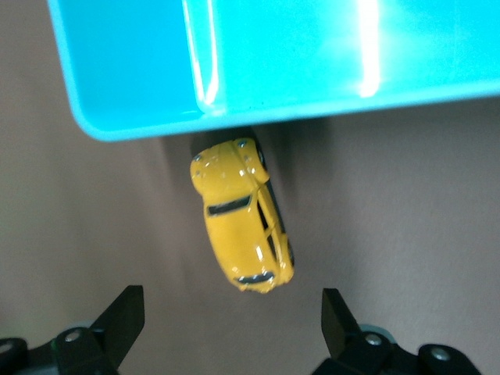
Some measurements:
what is distance of the small yellow beetle-shaped toy car to the camera
(a) 11.1 cm
(b) 18.7 cm
b
how long the small yellow beetle-shaped toy car in real life
(a) 10.4 cm
(b) 67.4 cm
(c) 36.2 cm
(d) 19.4 cm
a
will need to grip the small yellow beetle-shaped toy car, how wide is it
(a) 11.7 cm
(b) 3.1 cm
(c) 4.8 cm
(d) 7.5 cm
c
